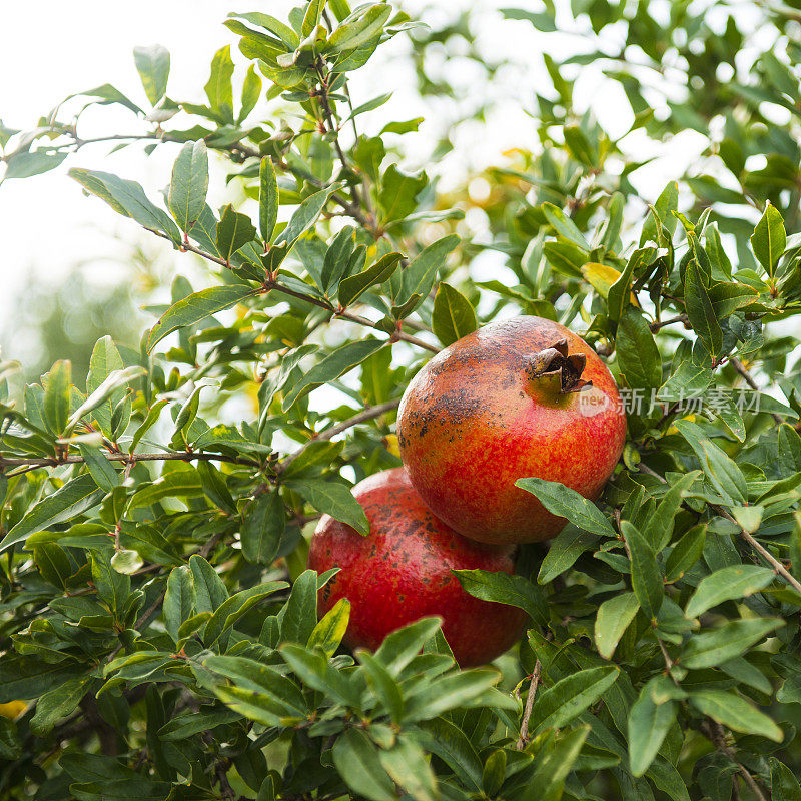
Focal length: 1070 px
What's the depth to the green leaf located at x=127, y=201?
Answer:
The depth is 41.6 cm.
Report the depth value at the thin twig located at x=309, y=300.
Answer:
Around 45.1 cm.
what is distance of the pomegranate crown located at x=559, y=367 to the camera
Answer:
It's 41.1 cm away.
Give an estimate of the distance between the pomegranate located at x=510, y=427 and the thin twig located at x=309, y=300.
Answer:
About 10.4 cm, straight-line.
